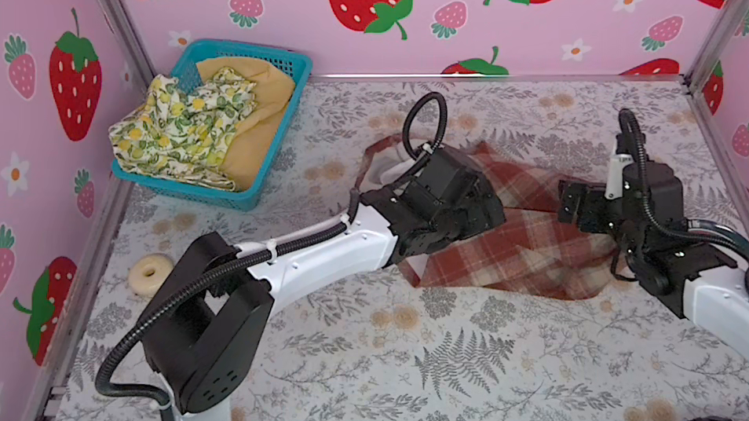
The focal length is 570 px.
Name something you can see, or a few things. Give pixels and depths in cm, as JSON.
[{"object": "teal plastic basket", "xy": [247, 196], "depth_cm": 94.1}, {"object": "tan skirt", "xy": [250, 154], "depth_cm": 109.5}]
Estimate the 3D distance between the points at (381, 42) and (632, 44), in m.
0.536
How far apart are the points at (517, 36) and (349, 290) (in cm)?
62.6
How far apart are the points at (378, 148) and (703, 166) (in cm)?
62.8
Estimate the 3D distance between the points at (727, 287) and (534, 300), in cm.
38.7
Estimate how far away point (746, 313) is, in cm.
54.1
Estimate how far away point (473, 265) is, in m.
0.934
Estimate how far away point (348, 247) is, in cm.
57.3
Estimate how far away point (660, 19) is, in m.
1.171
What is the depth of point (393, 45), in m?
1.194
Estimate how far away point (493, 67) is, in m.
1.261
